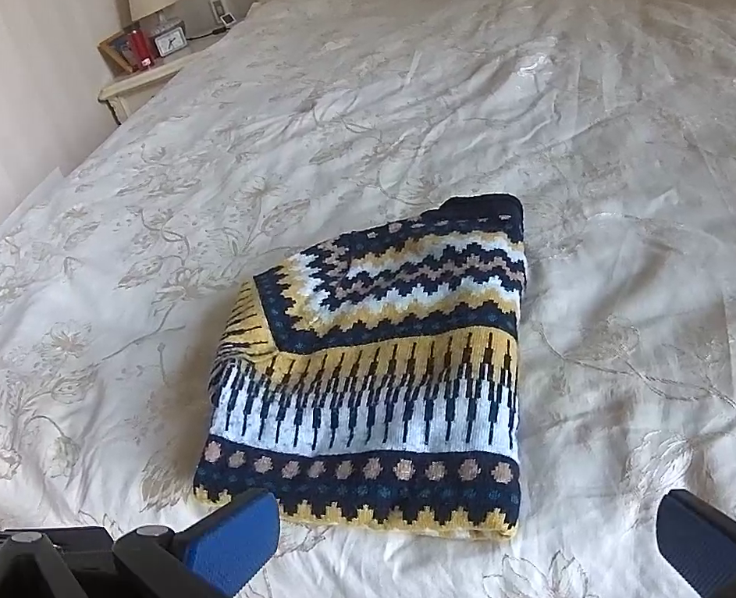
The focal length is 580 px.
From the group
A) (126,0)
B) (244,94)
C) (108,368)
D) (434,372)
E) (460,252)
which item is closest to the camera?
(434,372)

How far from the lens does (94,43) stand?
162.8cm

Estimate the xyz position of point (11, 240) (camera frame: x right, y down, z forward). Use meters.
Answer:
(-0.512, -0.095, 0.713)

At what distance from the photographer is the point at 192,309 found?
489mm

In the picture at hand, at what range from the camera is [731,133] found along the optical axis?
476 millimetres

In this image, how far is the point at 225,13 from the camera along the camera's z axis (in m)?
1.654

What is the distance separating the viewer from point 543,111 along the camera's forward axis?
1.933ft

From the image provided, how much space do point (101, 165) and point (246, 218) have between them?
0.409 m

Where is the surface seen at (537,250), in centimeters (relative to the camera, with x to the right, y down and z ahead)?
(12.5, -3.7, 42.0)

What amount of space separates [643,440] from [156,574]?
276 mm

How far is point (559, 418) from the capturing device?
0.308 meters

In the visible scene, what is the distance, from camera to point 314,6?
46.08 inches

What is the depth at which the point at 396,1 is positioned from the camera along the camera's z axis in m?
1.075

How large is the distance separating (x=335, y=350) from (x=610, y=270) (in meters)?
0.199

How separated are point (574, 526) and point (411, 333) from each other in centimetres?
14.3

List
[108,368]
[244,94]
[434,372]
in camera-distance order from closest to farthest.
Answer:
[434,372] → [108,368] → [244,94]

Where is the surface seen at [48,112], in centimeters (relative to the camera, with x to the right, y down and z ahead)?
(-98.4, -57.6, 151.1)

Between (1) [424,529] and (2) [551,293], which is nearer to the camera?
(1) [424,529]

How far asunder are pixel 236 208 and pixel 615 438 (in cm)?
45.0

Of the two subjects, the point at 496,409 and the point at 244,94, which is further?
the point at 244,94

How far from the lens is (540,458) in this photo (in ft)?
0.965

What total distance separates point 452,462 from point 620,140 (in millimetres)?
383

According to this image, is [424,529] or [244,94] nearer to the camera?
[424,529]
